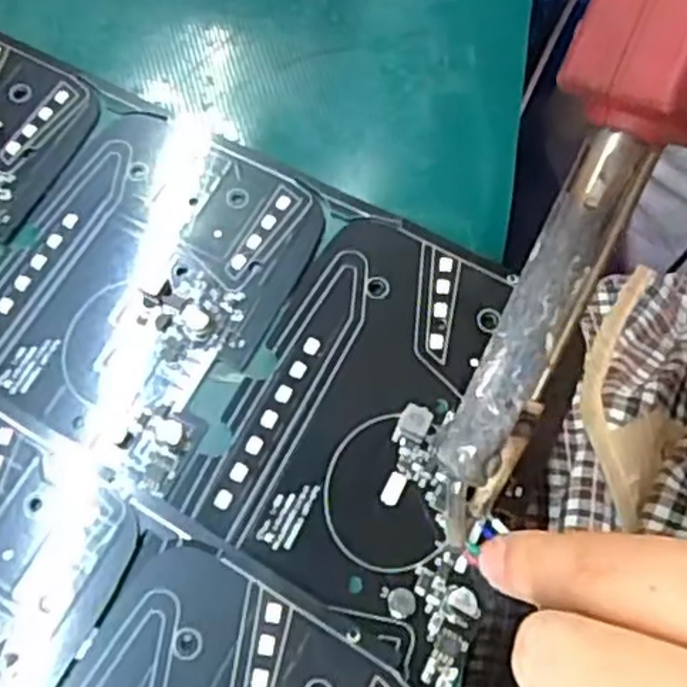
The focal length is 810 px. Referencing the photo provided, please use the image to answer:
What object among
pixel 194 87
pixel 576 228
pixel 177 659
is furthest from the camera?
pixel 194 87

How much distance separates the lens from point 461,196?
0.235 metres

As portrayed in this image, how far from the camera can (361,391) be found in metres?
0.214

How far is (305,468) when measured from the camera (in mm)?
206

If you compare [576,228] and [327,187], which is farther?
[327,187]

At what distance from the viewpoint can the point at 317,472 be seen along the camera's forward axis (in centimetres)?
20.6

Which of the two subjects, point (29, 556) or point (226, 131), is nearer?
point (29, 556)

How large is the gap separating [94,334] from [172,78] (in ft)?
0.289

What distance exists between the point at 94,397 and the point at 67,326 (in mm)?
22

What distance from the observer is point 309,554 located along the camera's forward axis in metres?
0.201

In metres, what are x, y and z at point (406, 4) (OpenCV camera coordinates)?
(0.021, -0.114, 0.261)

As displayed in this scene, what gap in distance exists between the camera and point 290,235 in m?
0.228

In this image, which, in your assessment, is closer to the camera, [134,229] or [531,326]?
[531,326]

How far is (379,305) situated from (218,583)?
82 mm

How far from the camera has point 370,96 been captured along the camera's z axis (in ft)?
0.813

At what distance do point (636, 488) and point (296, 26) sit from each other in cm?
20.4

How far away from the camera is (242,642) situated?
0.630 feet

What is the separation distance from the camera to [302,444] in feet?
0.683

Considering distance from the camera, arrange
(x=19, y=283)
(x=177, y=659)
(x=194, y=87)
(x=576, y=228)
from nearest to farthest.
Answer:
(x=576, y=228) → (x=177, y=659) → (x=19, y=283) → (x=194, y=87)

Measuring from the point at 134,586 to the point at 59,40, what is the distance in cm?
17.2

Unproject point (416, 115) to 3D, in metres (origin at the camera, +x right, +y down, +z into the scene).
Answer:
(0.022, -0.071, 0.245)

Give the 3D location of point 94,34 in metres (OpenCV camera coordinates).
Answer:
(-0.082, -0.101, 0.251)
